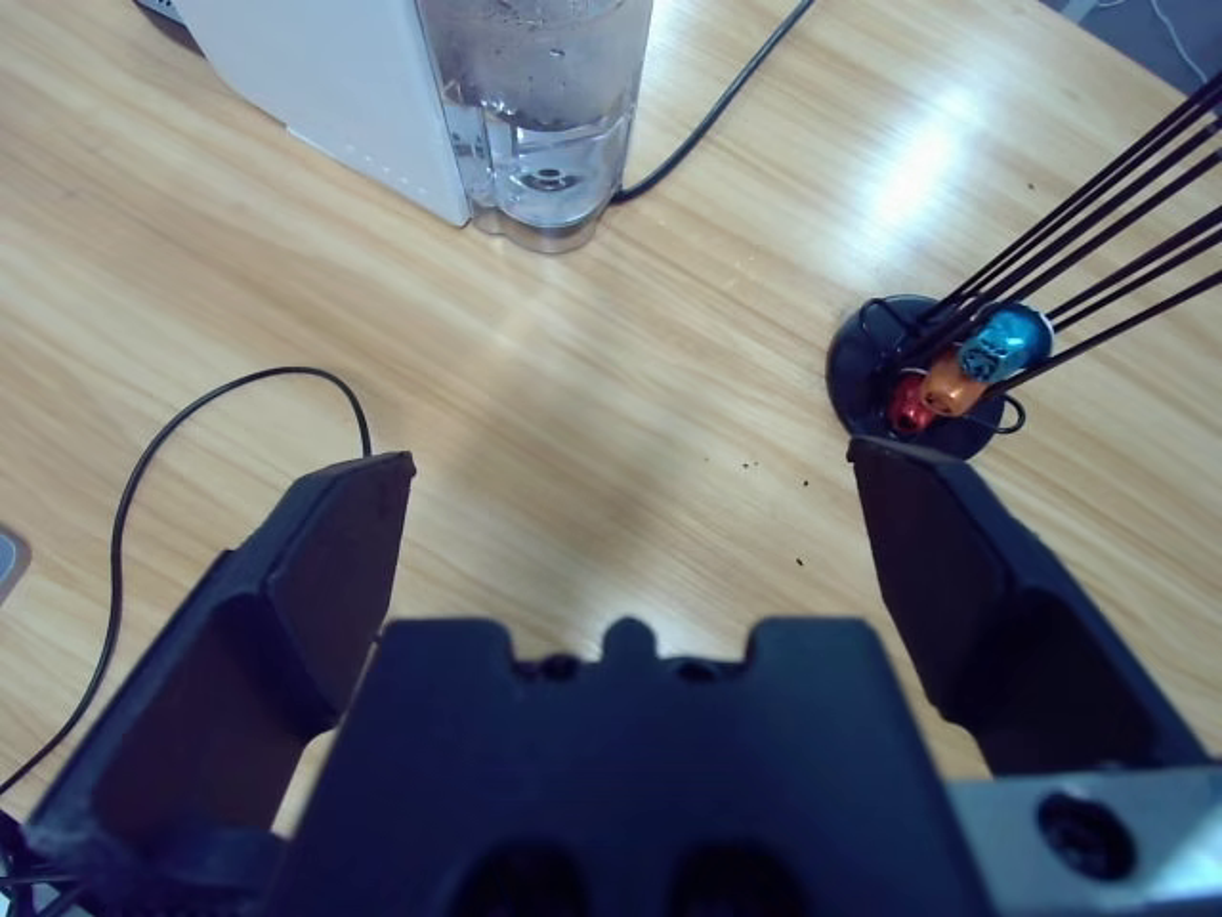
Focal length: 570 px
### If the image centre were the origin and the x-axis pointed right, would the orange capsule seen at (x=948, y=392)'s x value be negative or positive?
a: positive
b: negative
a: positive

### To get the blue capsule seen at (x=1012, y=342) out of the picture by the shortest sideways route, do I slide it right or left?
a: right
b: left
a: right

